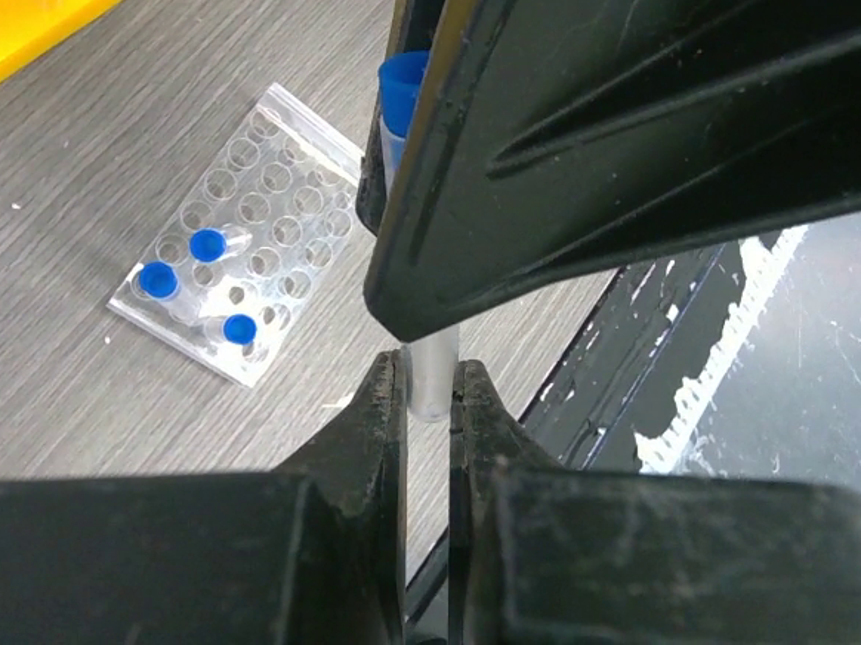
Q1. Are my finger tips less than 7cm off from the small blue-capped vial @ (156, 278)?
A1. No.

